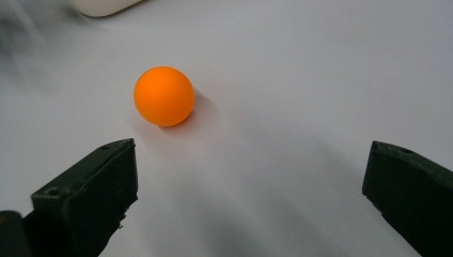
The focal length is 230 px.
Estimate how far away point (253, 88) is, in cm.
18.0
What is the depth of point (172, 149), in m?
0.155
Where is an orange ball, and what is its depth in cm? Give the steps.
Location: (163, 93)
Opposite edges: (142, 75), (185, 117)
Size in the image = √((185 − 142)² + (117 − 75)²) = 60 px
Actual size ≈ 3.7 cm
Distance = focal length × actual size / size in the image = 230 × 3.7 / 60 = 14.2 cm
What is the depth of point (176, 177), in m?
0.144
